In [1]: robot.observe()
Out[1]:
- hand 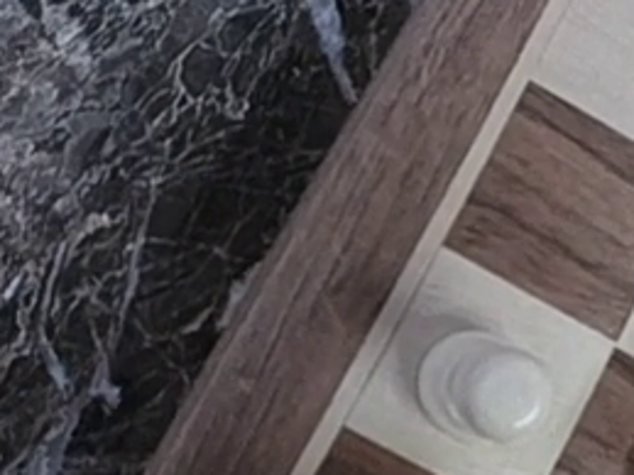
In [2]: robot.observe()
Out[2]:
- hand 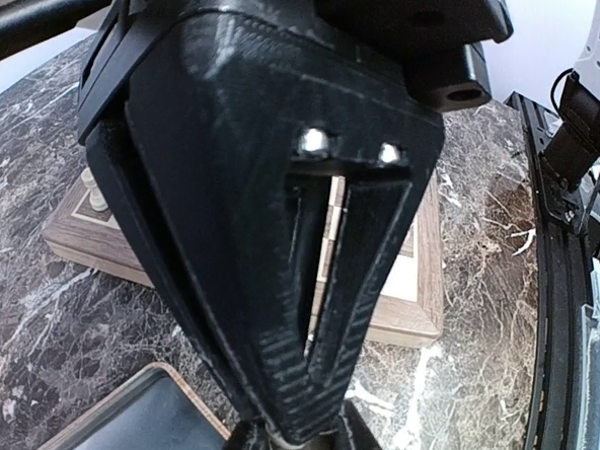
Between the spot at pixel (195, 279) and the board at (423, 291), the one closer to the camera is the spot at pixel (195, 279).
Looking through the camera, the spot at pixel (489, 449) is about 17.7cm away.
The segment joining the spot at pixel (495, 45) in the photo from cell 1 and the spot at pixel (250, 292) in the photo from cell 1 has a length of 5.3cm.
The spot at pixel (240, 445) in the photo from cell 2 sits 6.7cm from the camera.
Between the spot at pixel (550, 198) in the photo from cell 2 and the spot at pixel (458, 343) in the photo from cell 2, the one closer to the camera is the spot at pixel (458, 343) in the photo from cell 2.
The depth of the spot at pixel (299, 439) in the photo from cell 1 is 11.9cm.
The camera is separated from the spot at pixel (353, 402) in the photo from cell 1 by 12.0cm.
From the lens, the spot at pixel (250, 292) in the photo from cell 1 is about 12.3cm away.
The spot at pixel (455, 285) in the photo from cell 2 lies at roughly 25.4cm from the camera.
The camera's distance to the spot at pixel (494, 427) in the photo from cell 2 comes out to 18.6cm.
